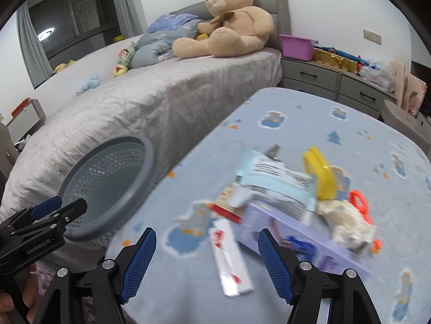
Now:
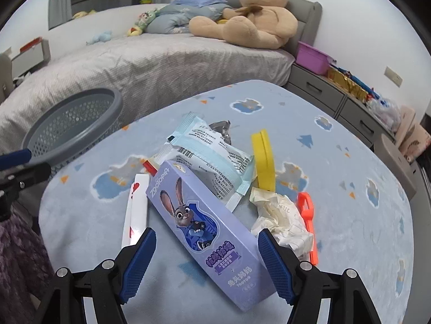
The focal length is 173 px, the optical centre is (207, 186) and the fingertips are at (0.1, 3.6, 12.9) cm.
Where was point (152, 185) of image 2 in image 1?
[240, 229]
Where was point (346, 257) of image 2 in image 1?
[395, 232]
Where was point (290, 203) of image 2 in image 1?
[349, 205]
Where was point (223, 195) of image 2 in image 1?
[300, 217]
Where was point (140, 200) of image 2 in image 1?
[230, 245]
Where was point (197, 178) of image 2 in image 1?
[278, 210]
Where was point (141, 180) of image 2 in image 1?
[223, 226]
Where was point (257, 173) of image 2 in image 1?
[321, 189]
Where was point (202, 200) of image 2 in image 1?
[298, 230]
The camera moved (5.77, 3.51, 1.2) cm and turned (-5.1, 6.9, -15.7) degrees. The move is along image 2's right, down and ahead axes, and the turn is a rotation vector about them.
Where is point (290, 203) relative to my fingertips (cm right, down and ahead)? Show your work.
In image 1: (349, 205)
Lens distortion: too large to triangulate
Depth ≈ 17.1 cm
Right of the camera ≈ 8.9 cm
Down from the camera ≈ 1.9 cm
From the fingertips = (right, down, depth) − fingertips = (8.9, 1.9, 17.1) − (0.1, 3.6, 12.9) = (8.8, -1.7, 4.2) cm
Between the fingers? no
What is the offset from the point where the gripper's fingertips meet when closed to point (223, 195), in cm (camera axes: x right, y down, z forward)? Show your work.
In image 1: (300, 217)
Lens distortion: too large to triangulate
Depth ≈ 18.4 cm
Right of the camera = (x − centre x) × depth ÷ focal length = (223 − 207) × 18.4 ÷ 173 = 1.7 cm
Down from the camera = (y − centre y) × depth ÷ focal length = (195 − 186) × 18.4 ÷ 173 = 1.0 cm
From the fingertips = (right, down, depth) − fingertips = (1.7, 1.0, 18.4) − (0.1, 3.6, 12.9) = (1.6, -2.6, 5.5) cm
Between the fingers? no
